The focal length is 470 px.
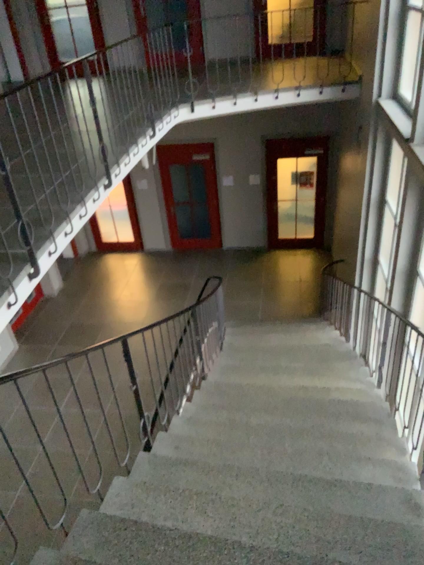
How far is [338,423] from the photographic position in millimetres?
3471

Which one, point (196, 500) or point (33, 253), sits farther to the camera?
point (33, 253)

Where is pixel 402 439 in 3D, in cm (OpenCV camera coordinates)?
(129, 110, 320)

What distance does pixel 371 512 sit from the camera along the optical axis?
232cm

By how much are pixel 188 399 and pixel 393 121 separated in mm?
3284

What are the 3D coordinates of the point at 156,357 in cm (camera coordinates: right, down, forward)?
(-36, 55, 319)

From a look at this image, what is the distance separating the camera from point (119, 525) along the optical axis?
213 centimetres

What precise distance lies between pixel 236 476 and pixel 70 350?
121 cm

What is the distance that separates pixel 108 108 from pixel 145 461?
2.87m

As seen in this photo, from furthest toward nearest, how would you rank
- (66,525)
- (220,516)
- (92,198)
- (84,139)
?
(92,198) > (84,139) > (220,516) > (66,525)

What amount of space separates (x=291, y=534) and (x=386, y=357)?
208 centimetres

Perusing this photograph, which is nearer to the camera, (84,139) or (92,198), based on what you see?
(84,139)

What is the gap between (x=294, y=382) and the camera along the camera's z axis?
14.5ft

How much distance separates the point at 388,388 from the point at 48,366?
2.86 meters

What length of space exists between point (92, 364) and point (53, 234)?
3.93ft

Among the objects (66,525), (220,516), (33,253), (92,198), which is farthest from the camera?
(92,198)

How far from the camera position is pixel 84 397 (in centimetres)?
219

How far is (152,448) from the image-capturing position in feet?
9.53

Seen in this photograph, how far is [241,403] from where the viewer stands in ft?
12.7

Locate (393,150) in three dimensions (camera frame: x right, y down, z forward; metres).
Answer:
(1.74, -1.21, 4.52)

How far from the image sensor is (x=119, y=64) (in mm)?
4137

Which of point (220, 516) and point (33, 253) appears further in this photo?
point (33, 253)

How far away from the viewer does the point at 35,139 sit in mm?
2895
